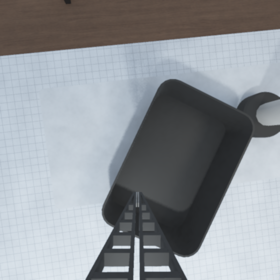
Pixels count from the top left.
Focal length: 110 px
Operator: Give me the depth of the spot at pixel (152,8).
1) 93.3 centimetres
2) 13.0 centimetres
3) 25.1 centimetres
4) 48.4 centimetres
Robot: 1) 93.3 centimetres
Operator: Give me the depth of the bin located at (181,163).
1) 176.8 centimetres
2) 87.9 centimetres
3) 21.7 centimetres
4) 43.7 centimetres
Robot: 3) 21.7 centimetres
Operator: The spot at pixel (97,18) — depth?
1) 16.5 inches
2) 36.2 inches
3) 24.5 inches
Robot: 2) 36.2 inches
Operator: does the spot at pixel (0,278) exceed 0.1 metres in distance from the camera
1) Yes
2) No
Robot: 1) Yes
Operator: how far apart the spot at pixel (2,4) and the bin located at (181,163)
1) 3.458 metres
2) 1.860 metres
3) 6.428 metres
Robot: 2) 1.860 metres
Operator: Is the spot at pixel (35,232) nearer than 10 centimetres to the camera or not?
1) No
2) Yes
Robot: 1) No
